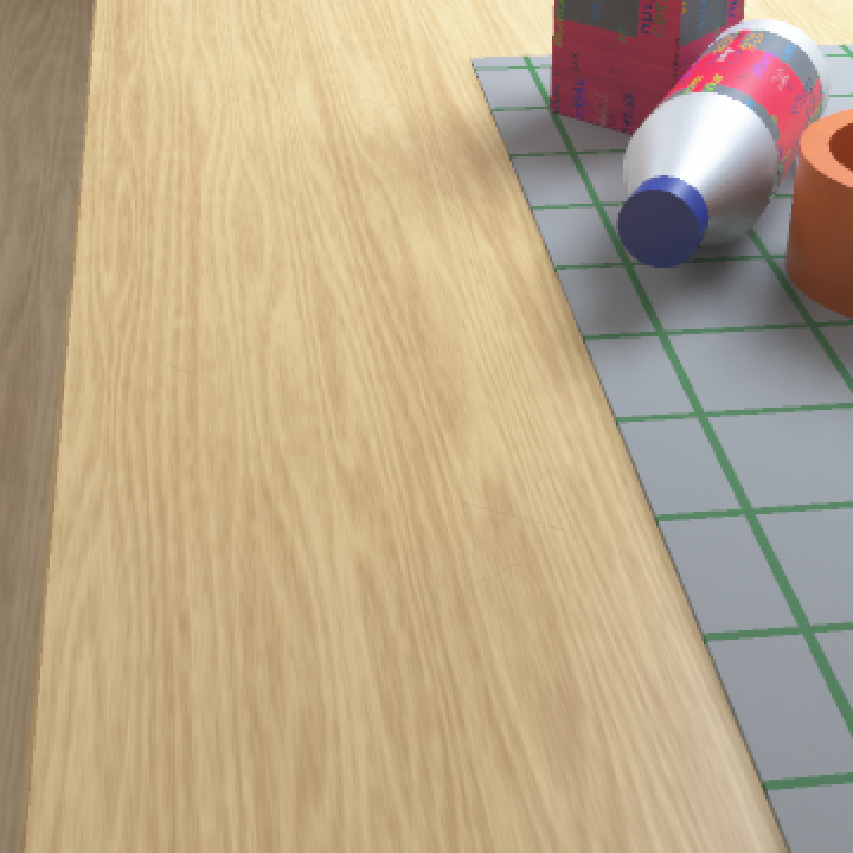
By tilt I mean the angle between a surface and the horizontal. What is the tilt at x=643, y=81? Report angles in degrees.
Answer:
90°
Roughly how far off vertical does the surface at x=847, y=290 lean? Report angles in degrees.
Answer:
0°
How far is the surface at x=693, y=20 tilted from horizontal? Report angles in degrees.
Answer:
90°
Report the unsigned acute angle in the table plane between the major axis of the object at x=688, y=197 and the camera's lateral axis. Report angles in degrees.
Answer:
67°
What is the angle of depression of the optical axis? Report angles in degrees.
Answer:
32°
